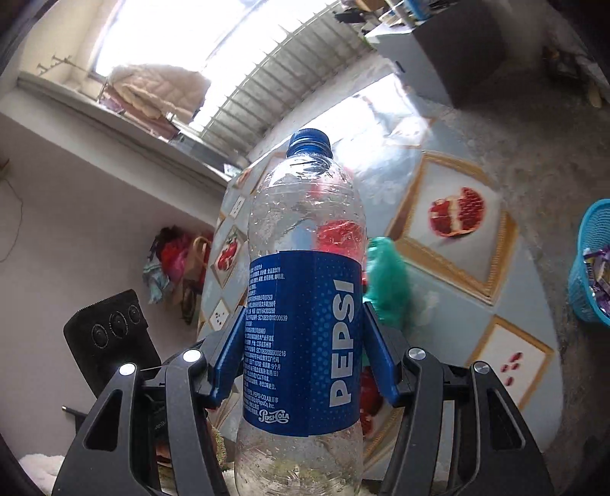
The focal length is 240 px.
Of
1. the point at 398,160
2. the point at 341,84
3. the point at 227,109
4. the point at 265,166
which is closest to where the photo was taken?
the point at 398,160

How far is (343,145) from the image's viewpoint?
355 millimetres

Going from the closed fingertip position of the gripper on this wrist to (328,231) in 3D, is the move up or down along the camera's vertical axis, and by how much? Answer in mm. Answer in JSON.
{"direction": "up", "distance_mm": 45}

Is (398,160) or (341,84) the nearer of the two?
(398,160)

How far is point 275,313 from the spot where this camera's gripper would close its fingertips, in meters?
0.045

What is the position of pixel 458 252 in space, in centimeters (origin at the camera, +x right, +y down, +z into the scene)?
(13.4, 0.0, 17.2)

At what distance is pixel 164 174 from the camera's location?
4.081 ft

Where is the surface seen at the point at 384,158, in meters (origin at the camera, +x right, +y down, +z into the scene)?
(0.106, -0.122, 0.277)

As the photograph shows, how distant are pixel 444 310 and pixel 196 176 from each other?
157.3cm

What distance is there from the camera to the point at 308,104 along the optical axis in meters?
1.888

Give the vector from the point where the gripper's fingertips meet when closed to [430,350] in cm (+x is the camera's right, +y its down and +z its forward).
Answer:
(10.2, 4.3, 2.9)

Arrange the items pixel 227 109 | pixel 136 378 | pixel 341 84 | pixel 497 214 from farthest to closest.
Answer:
pixel 227 109
pixel 341 84
pixel 497 214
pixel 136 378

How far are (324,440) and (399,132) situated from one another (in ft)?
1.099

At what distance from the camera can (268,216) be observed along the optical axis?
104 mm

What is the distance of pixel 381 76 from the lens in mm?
1230

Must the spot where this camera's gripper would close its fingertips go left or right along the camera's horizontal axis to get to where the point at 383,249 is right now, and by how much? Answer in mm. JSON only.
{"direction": "right", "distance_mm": 61}

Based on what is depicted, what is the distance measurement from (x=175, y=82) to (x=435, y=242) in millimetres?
2208

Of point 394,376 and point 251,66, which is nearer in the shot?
point 394,376

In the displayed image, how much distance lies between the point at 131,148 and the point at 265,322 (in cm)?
160.5

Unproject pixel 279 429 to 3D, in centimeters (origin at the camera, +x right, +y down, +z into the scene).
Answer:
(-0.9, 6.7, 7.0)

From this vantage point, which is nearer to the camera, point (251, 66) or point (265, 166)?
point (265, 166)

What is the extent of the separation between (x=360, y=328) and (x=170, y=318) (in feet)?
5.643

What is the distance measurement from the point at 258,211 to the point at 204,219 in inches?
56.21

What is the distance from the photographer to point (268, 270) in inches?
3.74

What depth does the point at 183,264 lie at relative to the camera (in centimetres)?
131.8

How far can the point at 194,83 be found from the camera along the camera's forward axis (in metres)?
1.459

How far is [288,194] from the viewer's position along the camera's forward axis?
4.04 inches
